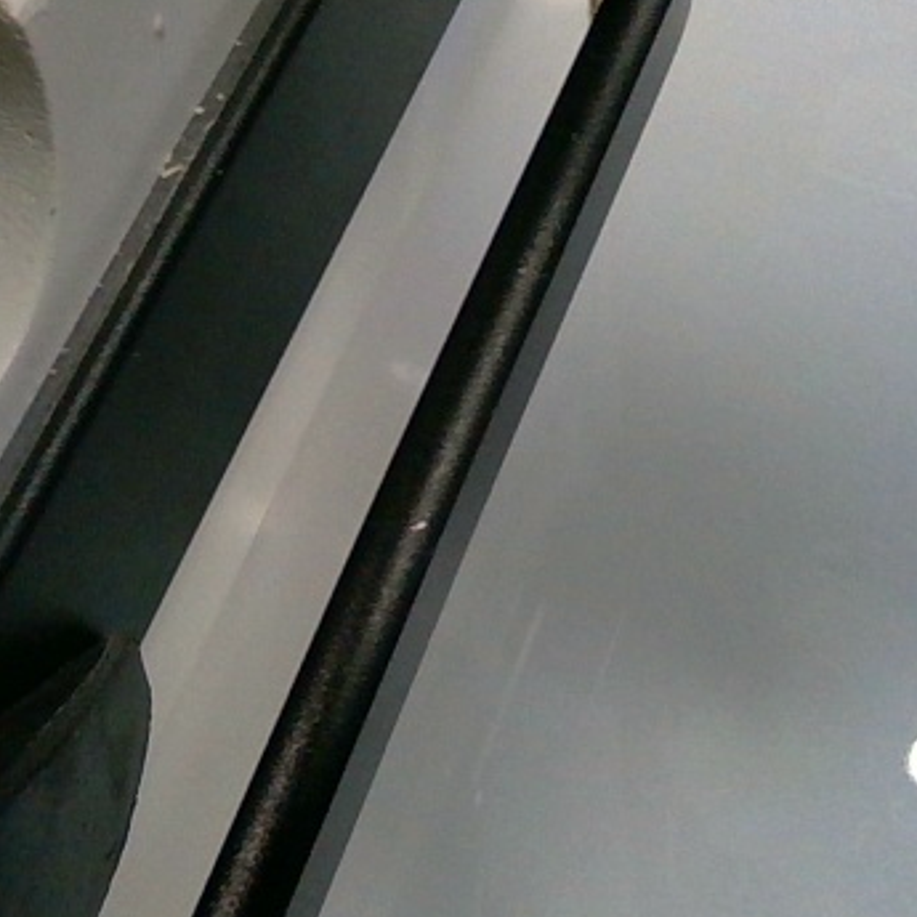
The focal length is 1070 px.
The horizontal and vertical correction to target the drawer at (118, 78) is 1.4 in to the left and 2.1 in up.
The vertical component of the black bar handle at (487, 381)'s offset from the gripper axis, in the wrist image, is 1.2 in up.
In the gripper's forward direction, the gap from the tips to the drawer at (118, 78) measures 0.5 in.
